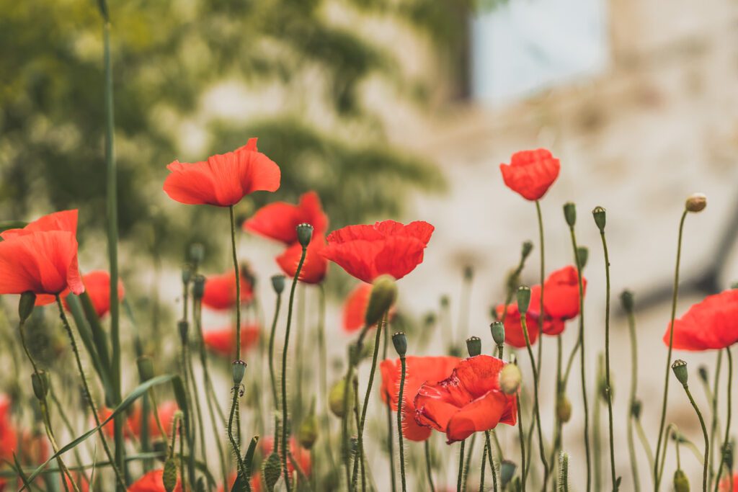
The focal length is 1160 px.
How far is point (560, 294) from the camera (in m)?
0.698
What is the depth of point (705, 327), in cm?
62.7
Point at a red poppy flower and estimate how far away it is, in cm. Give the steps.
Pixel: (223, 177)
Edges: (163, 187), (277, 168)
Size in the image = sqrt((277 - 163)^2 + (187 - 168)^2) = 116 px
Physical size: about 6.2 cm
Depth = focal length * physical size / size in the image = 1160 * 6.2 / 116 = 62.0 cm
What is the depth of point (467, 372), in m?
0.582
